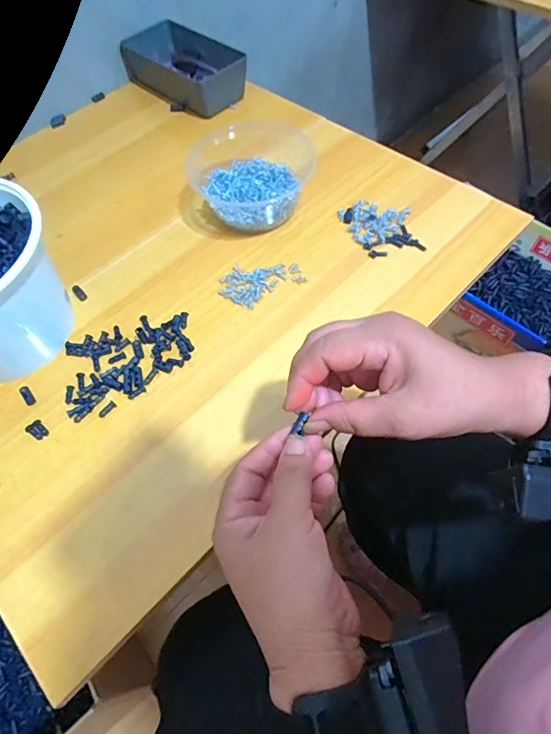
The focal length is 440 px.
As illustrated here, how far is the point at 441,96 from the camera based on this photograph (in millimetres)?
1075

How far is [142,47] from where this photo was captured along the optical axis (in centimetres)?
63.1

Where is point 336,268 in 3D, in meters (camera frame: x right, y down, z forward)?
(0.063, -0.103, 0.457)

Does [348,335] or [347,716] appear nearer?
[347,716]

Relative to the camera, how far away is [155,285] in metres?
0.45

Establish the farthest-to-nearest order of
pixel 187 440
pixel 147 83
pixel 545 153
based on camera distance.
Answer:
1. pixel 545 153
2. pixel 147 83
3. pixel 187 440

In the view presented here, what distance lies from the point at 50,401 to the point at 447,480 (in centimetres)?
36.1

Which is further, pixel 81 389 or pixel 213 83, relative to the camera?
pixel 213 83

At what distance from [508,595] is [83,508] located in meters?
0.35

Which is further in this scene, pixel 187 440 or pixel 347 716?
pixel 187 440

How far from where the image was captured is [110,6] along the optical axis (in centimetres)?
58.2

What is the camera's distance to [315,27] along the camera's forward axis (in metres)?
0.86

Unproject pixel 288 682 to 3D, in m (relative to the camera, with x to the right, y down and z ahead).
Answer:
(0.006, 0.143, 0.199)

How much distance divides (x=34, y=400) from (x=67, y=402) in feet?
0.11

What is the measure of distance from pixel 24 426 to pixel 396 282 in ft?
1.23

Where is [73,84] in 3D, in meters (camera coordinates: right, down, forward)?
(-0.281, -0.393, 0.612)

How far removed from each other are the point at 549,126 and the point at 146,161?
1.11m

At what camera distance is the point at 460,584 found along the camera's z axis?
392mm

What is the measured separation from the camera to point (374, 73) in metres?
1.08

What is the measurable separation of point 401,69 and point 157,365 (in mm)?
1035

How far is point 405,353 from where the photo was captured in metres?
0.24

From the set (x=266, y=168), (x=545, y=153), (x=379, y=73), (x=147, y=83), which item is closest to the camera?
(x=266, y=168)

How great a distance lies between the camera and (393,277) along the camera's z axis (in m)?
0.45
